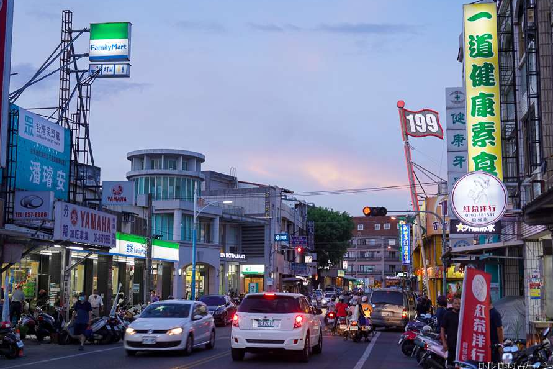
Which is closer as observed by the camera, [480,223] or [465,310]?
[465,310]

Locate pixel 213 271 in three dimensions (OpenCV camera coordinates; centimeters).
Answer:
(-572, 791, 5684)

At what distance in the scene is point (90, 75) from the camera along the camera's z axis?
101 ft

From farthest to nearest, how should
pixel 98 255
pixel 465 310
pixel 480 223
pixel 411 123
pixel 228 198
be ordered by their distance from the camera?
1. pixel 228 198
2. pixel 411 123
3. pixel 98 255
4. pixel 480 223
5. pixel 465 310

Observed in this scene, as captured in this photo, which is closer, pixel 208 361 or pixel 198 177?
pixel 208 361

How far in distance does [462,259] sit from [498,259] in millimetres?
1595

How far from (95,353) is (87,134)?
13.9 m

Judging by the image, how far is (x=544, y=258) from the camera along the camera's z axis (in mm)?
18961

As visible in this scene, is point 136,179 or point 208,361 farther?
point 136,179

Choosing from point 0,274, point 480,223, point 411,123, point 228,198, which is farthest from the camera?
point 228,198

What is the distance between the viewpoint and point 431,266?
57649mm

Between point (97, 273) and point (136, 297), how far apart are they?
22.1ft

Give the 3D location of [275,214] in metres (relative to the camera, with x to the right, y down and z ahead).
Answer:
(-0.07, 3.40, 71.74)

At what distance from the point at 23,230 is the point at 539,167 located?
17.8 meters

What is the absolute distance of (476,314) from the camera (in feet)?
34.7

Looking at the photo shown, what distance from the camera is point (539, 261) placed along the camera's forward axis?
62.6 ft

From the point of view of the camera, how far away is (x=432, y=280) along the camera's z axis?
57.1 metres

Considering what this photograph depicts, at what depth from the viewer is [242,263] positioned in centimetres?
6588

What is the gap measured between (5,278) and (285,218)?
55.0 m

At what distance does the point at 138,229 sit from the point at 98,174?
4.62 metres

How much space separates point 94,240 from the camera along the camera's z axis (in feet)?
85.2

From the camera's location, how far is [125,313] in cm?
2811

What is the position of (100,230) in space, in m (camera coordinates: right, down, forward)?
(-7.54, 1.96, 26.78)
